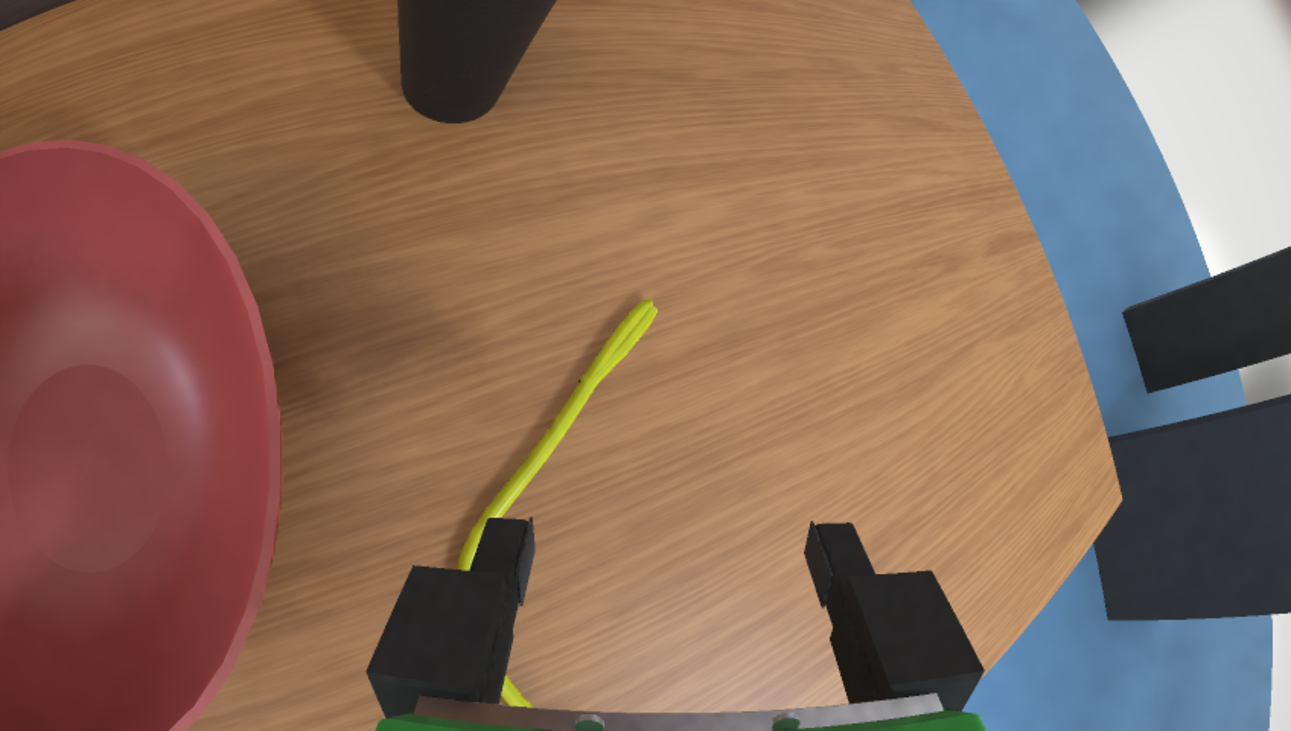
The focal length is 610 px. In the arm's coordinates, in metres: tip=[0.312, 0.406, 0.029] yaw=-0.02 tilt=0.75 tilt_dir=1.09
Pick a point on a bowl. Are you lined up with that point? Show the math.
Bowl: at (125, 445)
Where the gripper would land if lowered vertically: (578, 533)
Offset right in the picture ≈ -0.179 m
Offset up in the picture ≈ 0.014 m
Picture right, in the arm's axes = (cos(yaw), sin(yaw)) = (cos(-0.02), sin(-0.02)) = (1.000, -0.020)
Picture up, in the arm's axes = (-sin(yaw), cos(yaw)) = (0.020, 1.000)
Move = offset right × picture right + offset up × picture up = -0.179 × (1.000, -0.020) + 0.014 × (0.020, 1.000) = (-0.179, 0.018) m
Goal = tip + move = (0.312, 0.406) + (-0.179, 0.018) = (0.133, 0.424) m
Length of the move = √((-0.179)² + 0.018²) = 0.180 m
Lined up (within 0.02 m)? 0.180 ≥ 0.02, so no
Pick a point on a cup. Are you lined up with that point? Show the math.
Cup: at (463, 52)
Where the gripper would land if lowered vertically: (578, 533)
Offset right in the picture ≈ -0.072 m
Offset up in the picture ≈ 0.165 m
Picture right, in the arm's axes = (cos(yaw), sin(yaw)) = (cos(-0.02), sin(-0.02)) = (1.000, -0.020)
Picture up, in the arm's axes = (-sin(yaw), cos(yaw)) = (0.020, 1.000)
Move = offset right × picture right + offset up × picture up = -0.072 × (1.000, -0.020) + 0.165 × (0.020, 1.000) = (-0.069, 0.166) m
Goal = tip + move = (0.312, 0.406) + (-0.069, 0.166) = (0.243, 0.572) m
Length of the move = √((-0.069)² + 0.166²) = 0.180 m
Lined up (within 0.02 m)? 0.180 ≥ 0.02, so no
